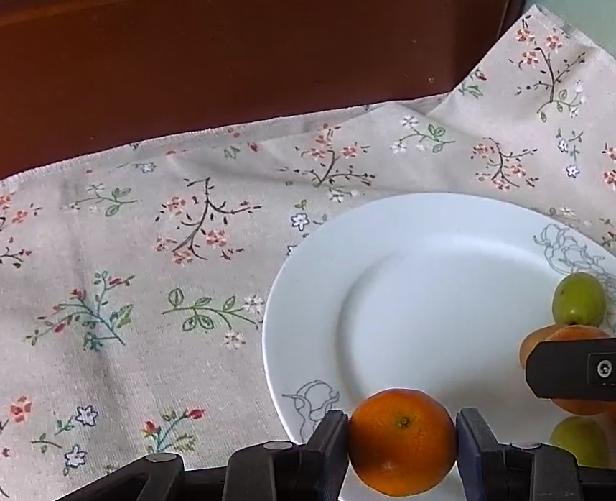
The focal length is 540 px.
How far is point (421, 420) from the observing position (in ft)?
0.456

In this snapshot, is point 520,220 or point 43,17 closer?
point 43,17

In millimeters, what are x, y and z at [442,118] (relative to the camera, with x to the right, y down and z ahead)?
(94, -96, 369)

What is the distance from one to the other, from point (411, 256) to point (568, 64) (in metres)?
0.175

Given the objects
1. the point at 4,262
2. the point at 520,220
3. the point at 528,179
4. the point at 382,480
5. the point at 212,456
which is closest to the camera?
the point at 382,480

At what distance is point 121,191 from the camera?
28.1 cm

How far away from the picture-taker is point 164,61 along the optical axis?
0.284 meters

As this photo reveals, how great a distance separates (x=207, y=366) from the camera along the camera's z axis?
0.712ft

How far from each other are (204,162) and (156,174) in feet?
0.099

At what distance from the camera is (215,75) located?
0.303 meters

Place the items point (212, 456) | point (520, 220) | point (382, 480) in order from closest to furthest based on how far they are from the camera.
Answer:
point (382, 480)
point (212, 456)
point (520, 220)

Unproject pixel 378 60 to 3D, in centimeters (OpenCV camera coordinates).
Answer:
(4.3, -12.6, 33.8)

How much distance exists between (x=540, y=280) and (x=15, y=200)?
294 mm

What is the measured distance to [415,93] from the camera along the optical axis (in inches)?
14.48

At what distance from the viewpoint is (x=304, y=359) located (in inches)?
8.13

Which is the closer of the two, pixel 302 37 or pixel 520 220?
pixel 520 220

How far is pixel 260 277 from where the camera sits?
25.5cm

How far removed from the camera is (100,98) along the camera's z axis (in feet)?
0.925

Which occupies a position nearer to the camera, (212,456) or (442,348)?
(212,456)

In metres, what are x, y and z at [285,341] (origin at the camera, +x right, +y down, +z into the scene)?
(-0.009, 0.036, 0.211)

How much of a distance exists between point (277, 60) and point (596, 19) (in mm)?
212

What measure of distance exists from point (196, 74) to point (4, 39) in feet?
0.378

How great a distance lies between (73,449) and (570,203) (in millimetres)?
310
